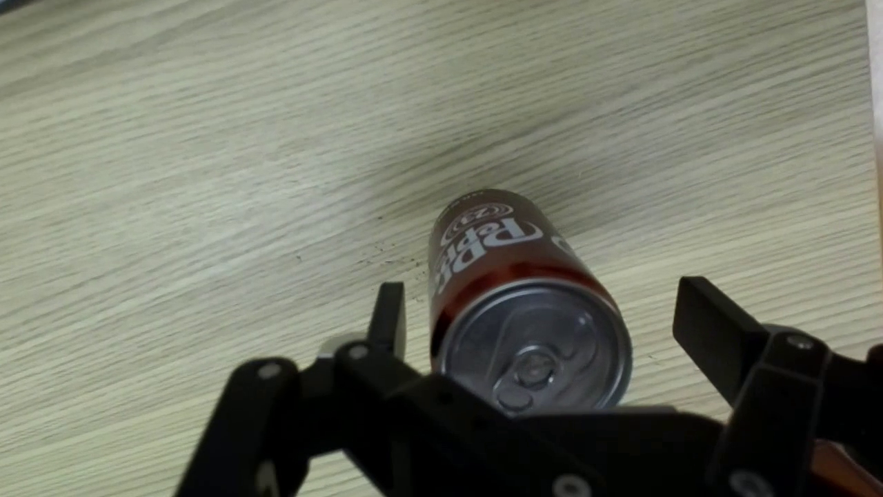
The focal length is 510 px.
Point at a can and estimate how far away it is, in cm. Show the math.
Location: (532, 344)
Endpoints: (431, 304), (613, 299)
Size in pixels = √((613 − 431)² + (304 − 299)²) = 182 px
Actual size ≈ 5.1 cm
Distance = focal length × actual size / size in pixels = 510 × 5.1 / 182 = 14.3 cm
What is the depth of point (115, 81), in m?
0.213
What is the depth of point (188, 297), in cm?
24.5
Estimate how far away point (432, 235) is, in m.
0.219
